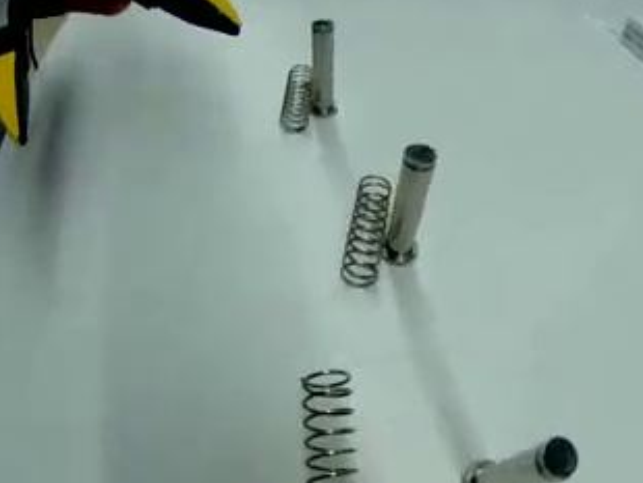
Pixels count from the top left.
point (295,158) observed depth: 0.225 m
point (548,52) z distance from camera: 0.317 m
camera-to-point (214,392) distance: 0.153 m
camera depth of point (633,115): 0.273 m
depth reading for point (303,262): 0.187 m
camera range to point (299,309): 0.173 m
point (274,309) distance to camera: 0.173 m
